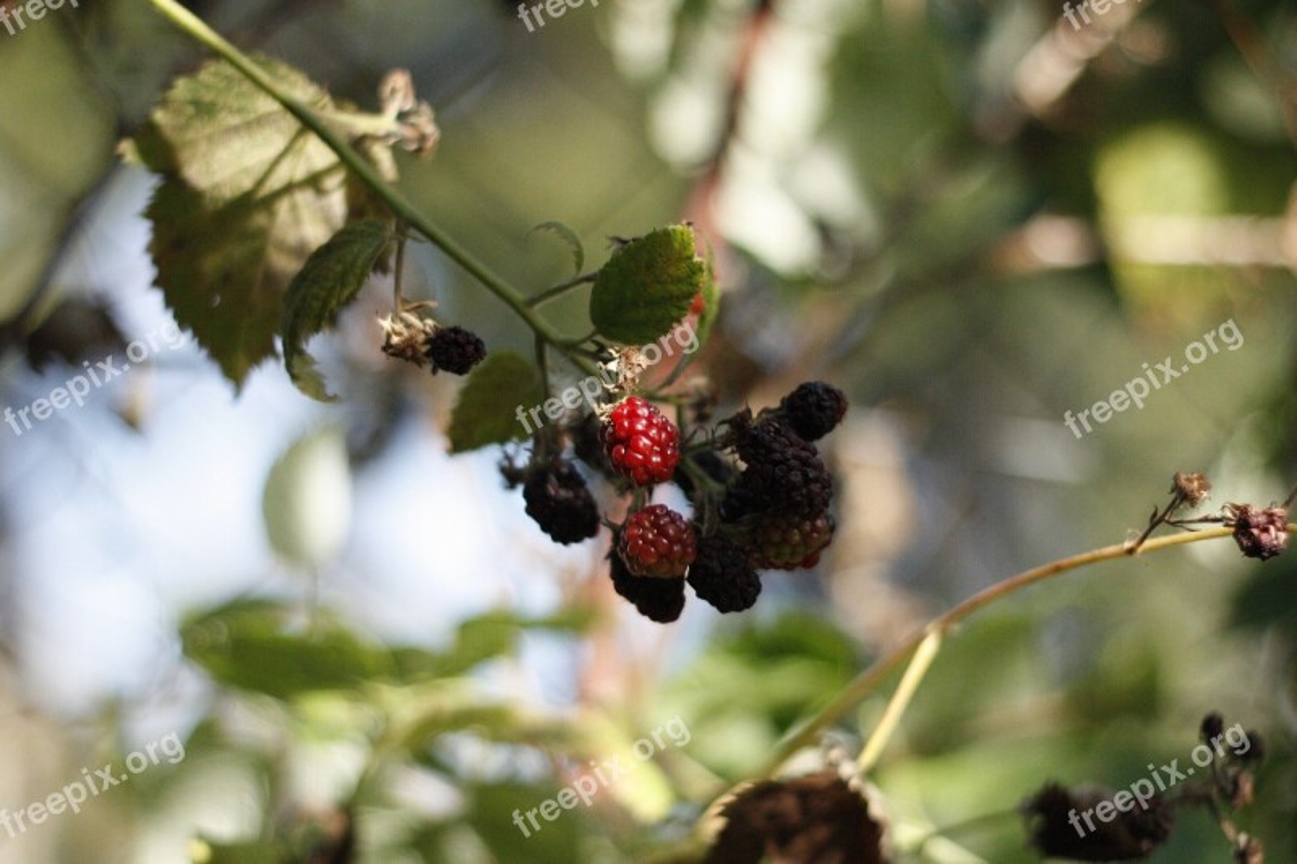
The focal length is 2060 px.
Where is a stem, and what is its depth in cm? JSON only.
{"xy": [947, 623], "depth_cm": 40.1}
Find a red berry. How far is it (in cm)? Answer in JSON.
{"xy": [641, 441], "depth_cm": 32.9}
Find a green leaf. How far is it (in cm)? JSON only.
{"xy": [237, 206], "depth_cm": 38.3}
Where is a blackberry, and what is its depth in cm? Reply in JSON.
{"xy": [782, 470], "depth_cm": 33.7}
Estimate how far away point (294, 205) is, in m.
0.384
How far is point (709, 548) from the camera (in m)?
0.343
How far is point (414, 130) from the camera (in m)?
0.382
